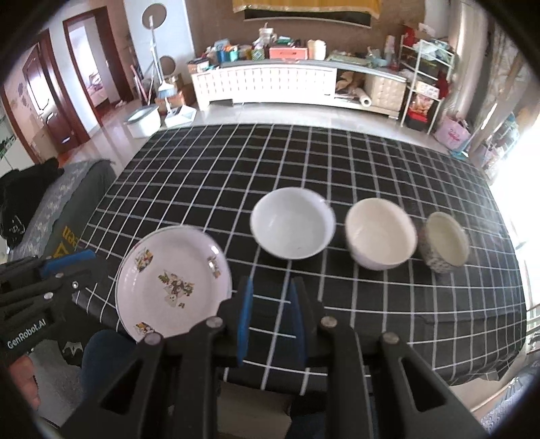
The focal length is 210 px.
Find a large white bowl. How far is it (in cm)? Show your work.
Pixel: (291, 232)
Edges: (249, 223), (336, 223)
Span in pixels = 336 - 249 = 87 px
Real span ~ 11.8 cm
Distance = focal length * real span / span in pixels = 210 * 11.8 / 87 = 28.5 cm
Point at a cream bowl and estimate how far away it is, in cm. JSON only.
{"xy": [379, 232], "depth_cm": 29.8}
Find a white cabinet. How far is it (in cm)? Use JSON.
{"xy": [270, 82], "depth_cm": 133.5}
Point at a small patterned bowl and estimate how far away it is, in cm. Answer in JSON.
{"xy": [445, 241], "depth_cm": 25.6}
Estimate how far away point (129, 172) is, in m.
0.468
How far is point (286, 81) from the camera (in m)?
1.304
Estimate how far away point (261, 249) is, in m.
0.321
